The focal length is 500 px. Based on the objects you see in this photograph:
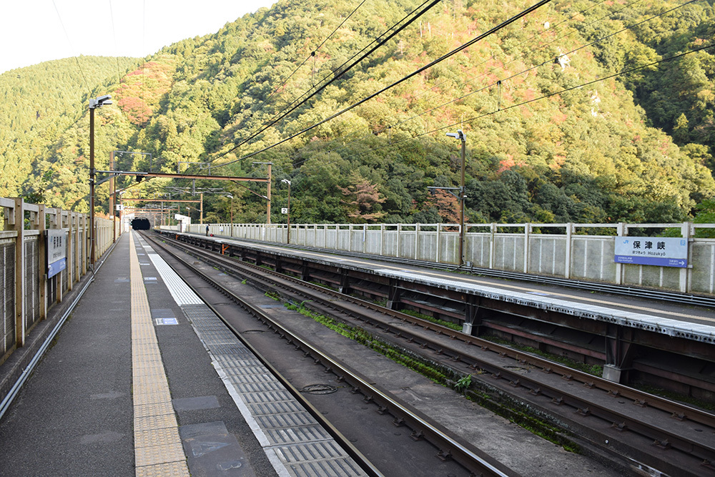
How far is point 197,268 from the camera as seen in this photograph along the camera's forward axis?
27859mm

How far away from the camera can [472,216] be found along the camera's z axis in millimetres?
64812

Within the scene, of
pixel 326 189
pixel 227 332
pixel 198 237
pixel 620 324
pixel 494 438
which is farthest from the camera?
pixel 326 189

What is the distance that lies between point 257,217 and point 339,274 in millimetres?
59348

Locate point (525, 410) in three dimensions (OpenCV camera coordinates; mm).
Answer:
(2386, 2452, 7070)

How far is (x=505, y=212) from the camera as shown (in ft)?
225

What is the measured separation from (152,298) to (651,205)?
70.7 meters

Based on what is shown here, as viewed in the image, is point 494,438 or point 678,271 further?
point 678,271

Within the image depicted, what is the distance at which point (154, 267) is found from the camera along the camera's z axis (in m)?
27.3

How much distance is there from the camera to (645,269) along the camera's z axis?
13805 mm

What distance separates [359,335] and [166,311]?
554 centimetres

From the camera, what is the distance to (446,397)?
7727mm

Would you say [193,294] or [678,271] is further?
[193,294]

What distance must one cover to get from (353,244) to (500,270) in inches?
574

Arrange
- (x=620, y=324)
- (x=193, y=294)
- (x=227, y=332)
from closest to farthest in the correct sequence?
(x=620, y=324) < (x=227, y=332) < (x=193, y=294)

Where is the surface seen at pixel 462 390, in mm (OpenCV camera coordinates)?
(1688, 2443, 8008)

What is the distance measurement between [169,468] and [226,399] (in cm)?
205

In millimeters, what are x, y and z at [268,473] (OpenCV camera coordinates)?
(-870, 2293, 4859)

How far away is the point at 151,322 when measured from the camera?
466 inches

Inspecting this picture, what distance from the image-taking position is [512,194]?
71688 mm

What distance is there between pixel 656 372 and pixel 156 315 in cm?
1112

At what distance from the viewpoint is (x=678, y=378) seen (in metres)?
7.72

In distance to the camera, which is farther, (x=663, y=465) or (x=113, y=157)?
(x=113, y=157)
